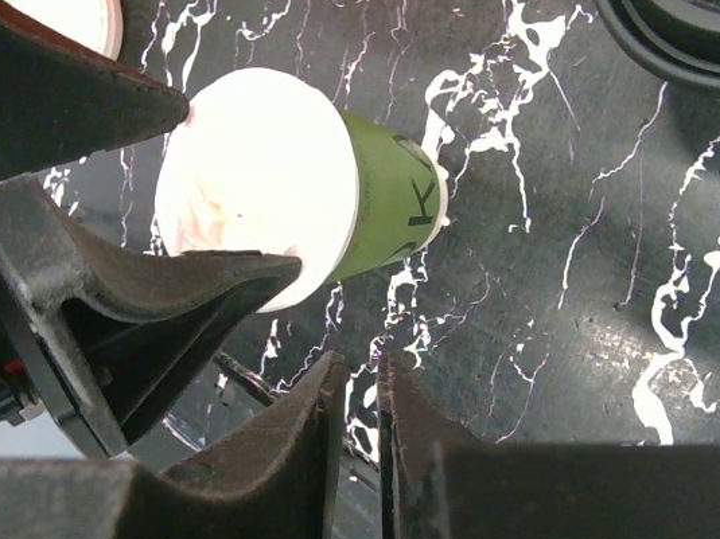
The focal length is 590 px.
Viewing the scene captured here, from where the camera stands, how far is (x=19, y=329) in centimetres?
13.5

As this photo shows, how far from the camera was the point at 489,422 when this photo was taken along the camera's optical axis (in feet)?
0.961

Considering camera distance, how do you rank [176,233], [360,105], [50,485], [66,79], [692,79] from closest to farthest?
[50,485] → [692,79] → [66,79] → [176,233] → [360,105]

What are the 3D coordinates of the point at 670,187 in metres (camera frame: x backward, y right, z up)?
(-0.238, 0.130, 0.034)

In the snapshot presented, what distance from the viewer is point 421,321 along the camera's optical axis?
312mm

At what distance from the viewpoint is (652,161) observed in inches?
9.52

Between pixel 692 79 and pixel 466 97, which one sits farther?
pixel 466 97

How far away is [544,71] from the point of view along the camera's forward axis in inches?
10.45

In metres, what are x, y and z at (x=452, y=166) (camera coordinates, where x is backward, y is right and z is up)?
(-0.295, 0.047, 0.052)

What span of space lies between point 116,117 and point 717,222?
231mm

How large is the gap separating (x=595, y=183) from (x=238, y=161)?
6.05 inches

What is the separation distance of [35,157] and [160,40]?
251 millimetres

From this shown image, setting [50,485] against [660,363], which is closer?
[50,485]

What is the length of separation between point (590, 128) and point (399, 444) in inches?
8.48

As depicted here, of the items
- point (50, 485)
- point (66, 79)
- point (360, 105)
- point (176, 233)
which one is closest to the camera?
point (50, 485)

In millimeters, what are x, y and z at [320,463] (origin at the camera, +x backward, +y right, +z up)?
(-101, -7, -34)

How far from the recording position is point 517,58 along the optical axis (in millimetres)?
272

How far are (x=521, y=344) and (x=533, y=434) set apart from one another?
45 millimetres

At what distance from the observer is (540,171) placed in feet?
0.884

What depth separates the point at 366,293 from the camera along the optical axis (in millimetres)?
331

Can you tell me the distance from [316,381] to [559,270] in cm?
18.1

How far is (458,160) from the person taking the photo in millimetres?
293

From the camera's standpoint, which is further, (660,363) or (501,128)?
(501,128)
